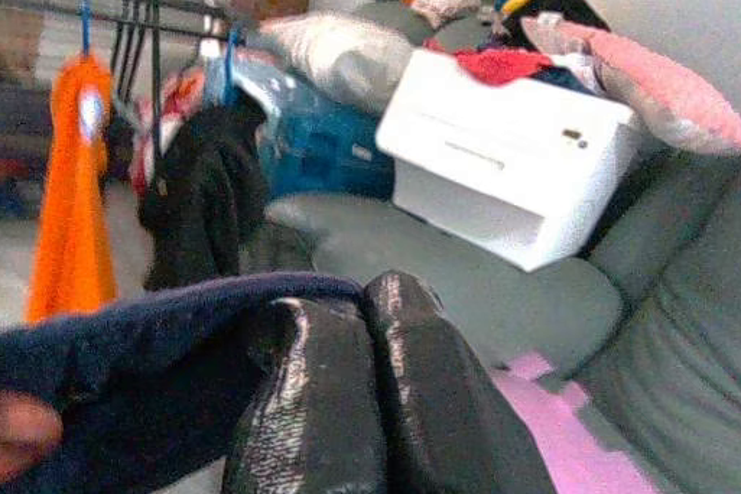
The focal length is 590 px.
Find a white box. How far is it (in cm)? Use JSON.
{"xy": [513, 166], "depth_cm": 88.9}
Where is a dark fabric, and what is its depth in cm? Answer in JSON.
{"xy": [201, 208], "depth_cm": 78.4}
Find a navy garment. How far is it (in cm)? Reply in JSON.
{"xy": [150, 379], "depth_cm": 12.7}
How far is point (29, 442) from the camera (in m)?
0.14
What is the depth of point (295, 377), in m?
0.07
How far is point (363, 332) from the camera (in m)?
0.08
